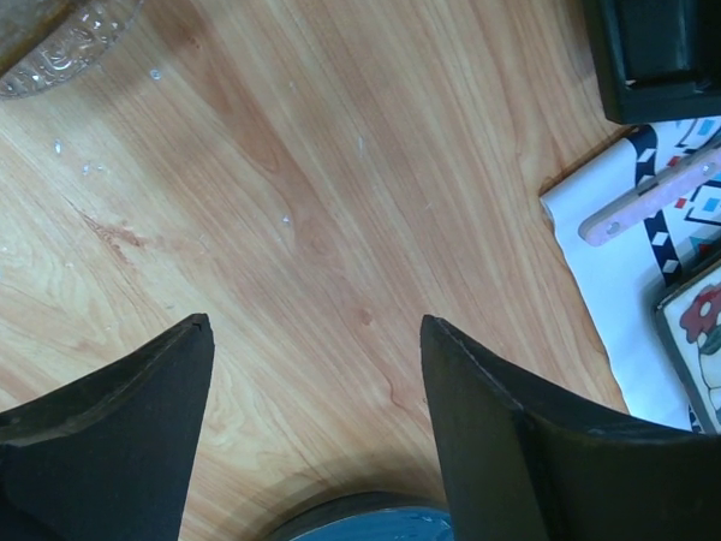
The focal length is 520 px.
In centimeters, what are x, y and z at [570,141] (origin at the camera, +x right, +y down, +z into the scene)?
(8.6, -5.3, 21.9)

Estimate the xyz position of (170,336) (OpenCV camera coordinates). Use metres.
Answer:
(-0.045, 0.015, 0.118)

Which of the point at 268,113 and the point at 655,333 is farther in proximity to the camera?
the point at 655,333

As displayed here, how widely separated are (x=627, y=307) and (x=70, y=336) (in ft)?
0.870

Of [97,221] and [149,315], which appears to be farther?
[149,315]

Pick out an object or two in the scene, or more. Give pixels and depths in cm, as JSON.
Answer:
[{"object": "table", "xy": [296, 160], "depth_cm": 18.8}]

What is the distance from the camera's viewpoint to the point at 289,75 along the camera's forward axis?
0.171 meters

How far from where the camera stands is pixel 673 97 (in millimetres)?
169

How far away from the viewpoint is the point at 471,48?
18.6 centimetres

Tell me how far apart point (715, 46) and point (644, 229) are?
0.103 metres

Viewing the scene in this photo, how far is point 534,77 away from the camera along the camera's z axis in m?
0.199

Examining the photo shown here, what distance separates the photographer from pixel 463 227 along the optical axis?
22.6cm

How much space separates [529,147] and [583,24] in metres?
0.047

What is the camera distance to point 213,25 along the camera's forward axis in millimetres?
156

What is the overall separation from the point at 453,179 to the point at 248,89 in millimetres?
89

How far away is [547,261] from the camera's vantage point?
0.252 metres

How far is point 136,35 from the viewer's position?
151 millimetres

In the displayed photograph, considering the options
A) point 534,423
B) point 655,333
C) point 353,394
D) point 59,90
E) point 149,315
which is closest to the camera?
point 534,423
